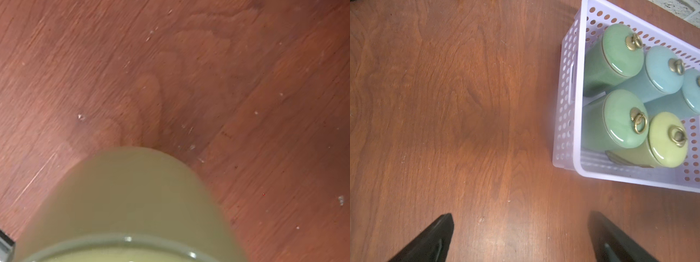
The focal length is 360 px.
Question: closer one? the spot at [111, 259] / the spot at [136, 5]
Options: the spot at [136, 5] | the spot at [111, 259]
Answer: the spot at [111, 259]

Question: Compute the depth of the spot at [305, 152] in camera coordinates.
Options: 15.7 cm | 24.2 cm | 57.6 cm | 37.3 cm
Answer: 24.2 cm

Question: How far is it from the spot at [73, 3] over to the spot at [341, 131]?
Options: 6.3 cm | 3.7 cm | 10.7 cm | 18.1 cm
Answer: 18.1 cm

